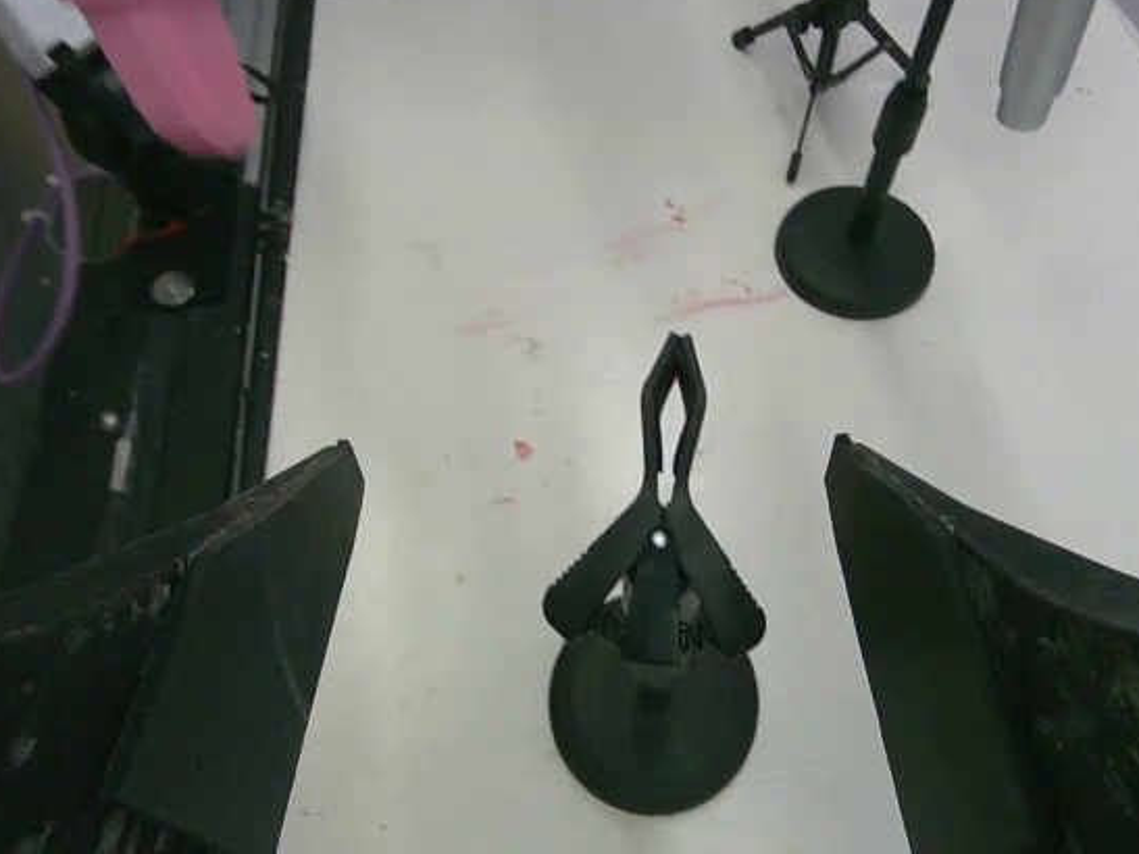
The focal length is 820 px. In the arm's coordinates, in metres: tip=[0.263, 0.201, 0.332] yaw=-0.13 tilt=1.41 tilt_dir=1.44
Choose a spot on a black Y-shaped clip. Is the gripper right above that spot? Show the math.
Black Y-shaped clip: at (659, 546)
Where the gripper would land: (594, 550)
Error right in the image ≈ 0.015 m
Error up in the image ≈ 0.001 m
Image right, in the arm's axes = (cos(yaw), sin(yaw)) = (cos(-0.13), sin(-0.13)) = (0.992, -0.130)
Image up, in the arm's axes = (-sin(yaw), cos(yaw)) = (0.130, 0.992)
Move = error right × image right + error up × image up = 0.015 × (0.992, -0.130) + 0.001 × (0.130, 0.992) = (0.015, -0.001) m
New position = tip + move = (0.263, 0.201) + (0.015, -0.001) = (0.278, 0.200) m
Distance to move = √(0.015² + (-0.001)²) = 0.015 m
Lined up (within 0.02 m)? 0.015 < 0.02, so yes
